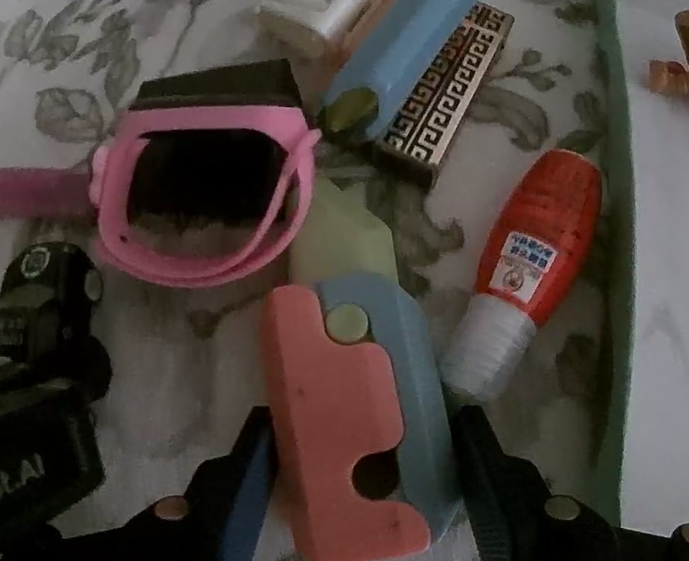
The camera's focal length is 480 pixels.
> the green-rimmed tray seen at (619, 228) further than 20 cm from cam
No.
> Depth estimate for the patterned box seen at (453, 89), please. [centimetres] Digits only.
13.8
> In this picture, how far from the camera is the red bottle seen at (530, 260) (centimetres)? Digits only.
11.3
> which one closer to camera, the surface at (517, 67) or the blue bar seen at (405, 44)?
blue bar seen at (405, 44)
